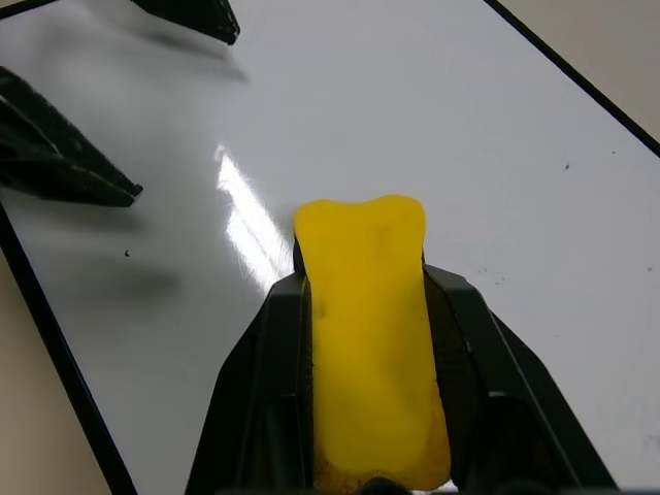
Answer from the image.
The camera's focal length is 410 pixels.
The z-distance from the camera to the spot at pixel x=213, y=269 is 119 mm.
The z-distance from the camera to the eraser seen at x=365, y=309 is 92 mm.
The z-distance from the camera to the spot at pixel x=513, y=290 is 125 mm.
